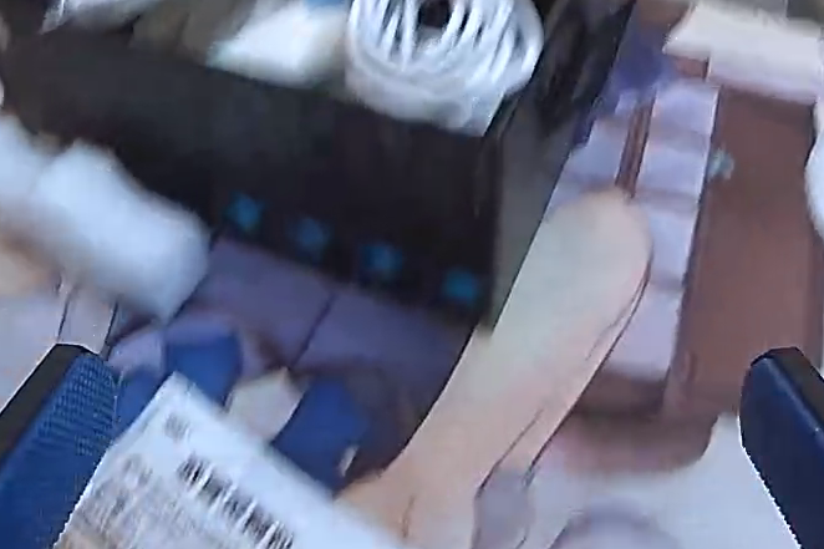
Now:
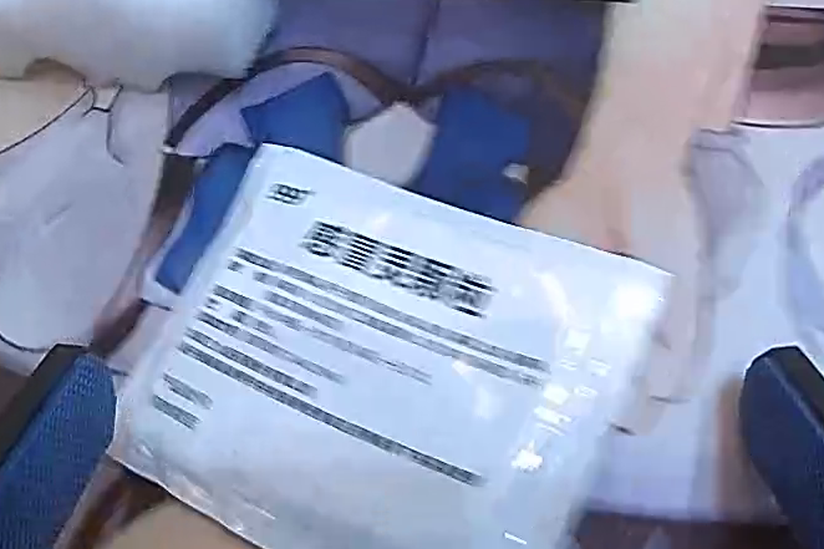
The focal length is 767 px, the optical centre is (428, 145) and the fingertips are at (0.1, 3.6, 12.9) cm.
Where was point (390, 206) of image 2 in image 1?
[244, 463]
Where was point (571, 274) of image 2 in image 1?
out of view
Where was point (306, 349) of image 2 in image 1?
[154, 548]
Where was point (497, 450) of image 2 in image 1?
out of view
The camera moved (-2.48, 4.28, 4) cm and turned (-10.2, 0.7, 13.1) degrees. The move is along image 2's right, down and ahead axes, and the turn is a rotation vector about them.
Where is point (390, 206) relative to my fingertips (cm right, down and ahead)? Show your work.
Same point in image 1: (244, 463)
Lens distortion: too large to triangulate
Depth by eye ≈ 14.3 cm
Right of the camera = (x − centre x) × depth ÷ focal length = (390 − 428) × 14.3 ÷ 767 = -0.7 cm
Down from the camera = (y − centre y) × depth ÷ focal length = (206 − 145) × 14.3 ÷ 767 = 1.1 cm
From the fingertips = (right, down, depth) − fingertips = (-0.7, 1.1, 14.3) − (0.1, 3.6, 12.9) = (-0.8, -2.5, 1.4) cm
Between the fingers? no
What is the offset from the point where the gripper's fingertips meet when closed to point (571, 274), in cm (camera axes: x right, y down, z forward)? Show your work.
Same point in image 1: out of view, so can't triangulate
Depth by eye ≈ 12.9 cm
Right of the camera = (x − centre x) × depth ÷ focal length = (571 − 428) × 12.9 ÷ 767 = 2.4 cm
Down from the camera = (y − centre y) × depth ÷ focal length = (274 − 145) × 12.9 ÷ 767 = 2.2 cm
From the fingertips = (right, down, depth) − fingertips = (2.4, 2.2, 12.9) − (0.1, 3.6, 12.9) = (2.3, -1.4, 0.0) cm
Between the fingers? maybe
